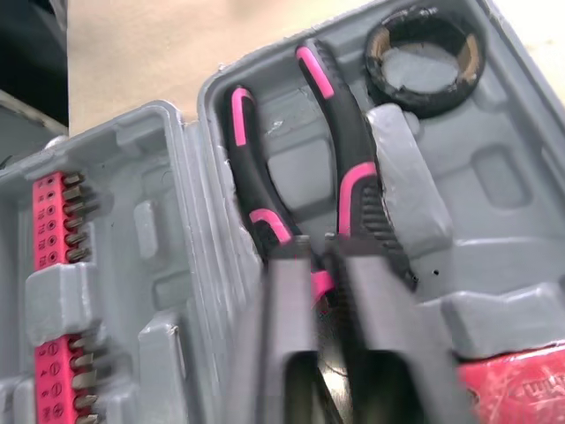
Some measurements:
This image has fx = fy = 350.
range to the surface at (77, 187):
16.8 centimeters
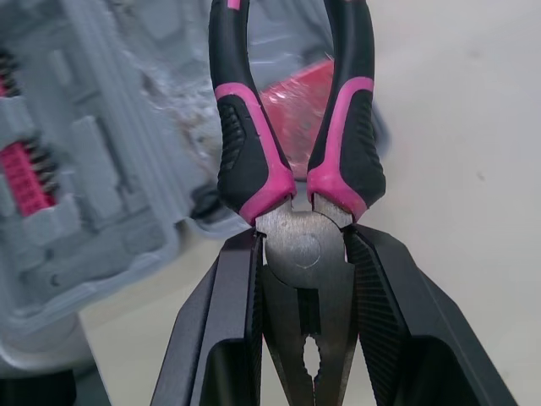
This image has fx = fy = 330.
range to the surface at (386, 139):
17.5 centimeters
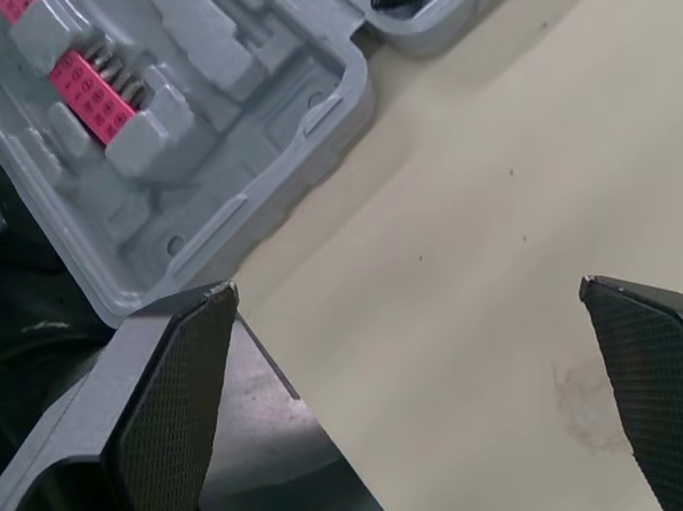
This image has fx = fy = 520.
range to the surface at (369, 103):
16.2 centimeters
